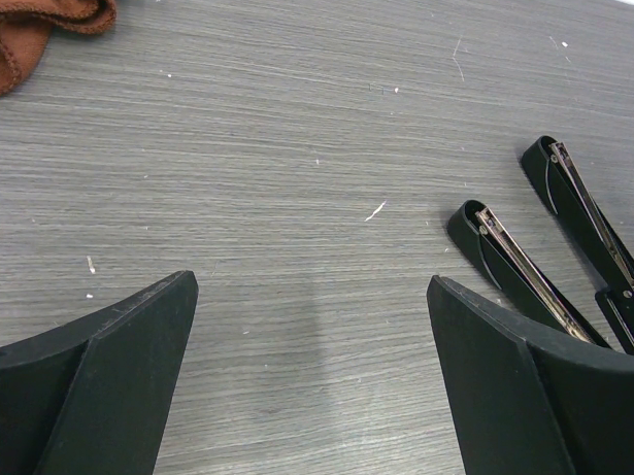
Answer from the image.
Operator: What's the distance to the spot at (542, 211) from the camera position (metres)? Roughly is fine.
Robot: Close to 0.35 m.
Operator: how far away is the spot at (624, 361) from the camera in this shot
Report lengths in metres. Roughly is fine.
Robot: About 0.07 m.
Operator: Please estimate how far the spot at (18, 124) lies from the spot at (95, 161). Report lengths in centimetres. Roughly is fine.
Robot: Close to 5 cm.
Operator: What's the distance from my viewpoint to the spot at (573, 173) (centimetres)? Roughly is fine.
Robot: Somewhere near 34 cm.
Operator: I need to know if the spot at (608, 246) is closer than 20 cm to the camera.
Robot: no
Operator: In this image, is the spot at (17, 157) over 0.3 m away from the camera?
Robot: no
